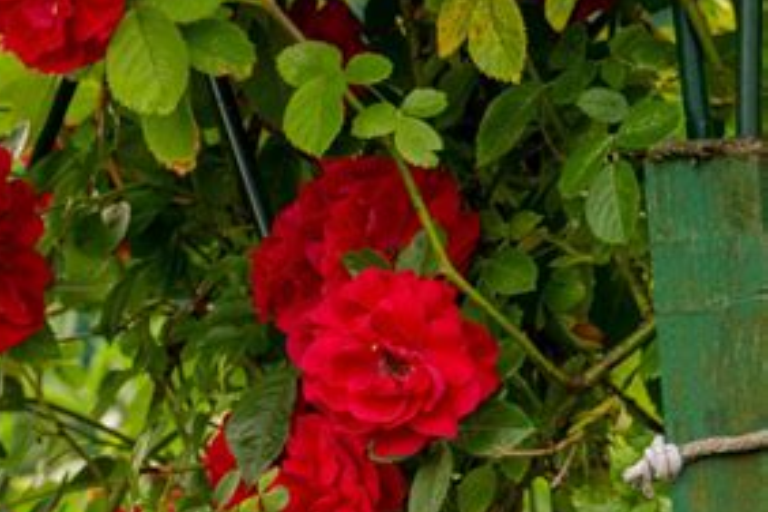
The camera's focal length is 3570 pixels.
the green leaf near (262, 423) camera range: 5 ft
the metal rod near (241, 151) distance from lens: 5 ft
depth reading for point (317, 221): 5 ft
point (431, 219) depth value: 5 ft
